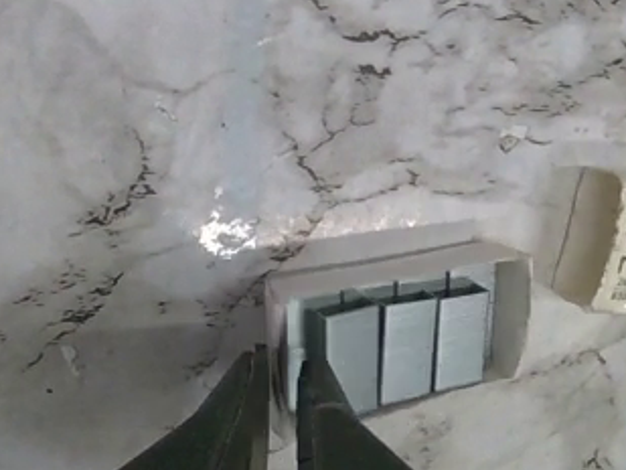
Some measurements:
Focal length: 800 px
Query: The staples at pixel column 406, row 341 from the small white tray at pixel column 507, row 298, distance in cm? Digits only.
Result: 2.6
Query: Say the depth of the small white tray at pixel column 507, row 298. Answer in cm. Digits only.
Result: 16.9
Query: What's the depth to the staples at pixel column 406, row 341 in cm? Digits only.
Result: 15.9
Query: Find the distance between the spot at column 197, row 98 and the camera. Answer in cm. Digits only.
Result: 14.4
Query: What is the Euclidean distance between the spot at column 197, row 98 and the spot at column 341, row 150 in cm? Digits only.
Result: 3.1
Query: is the spot at column 1, row 400 more distant from the lens than the spot at column 327, row 460
Result: Yes.
Query: closer one? the spot at column 225, row 67 / the spot at column 610, row 264
Result: spot at column 225, row 67
Query: Is the spot at column 341, row 150 at less than 7 cm from the camera?
Result: No.
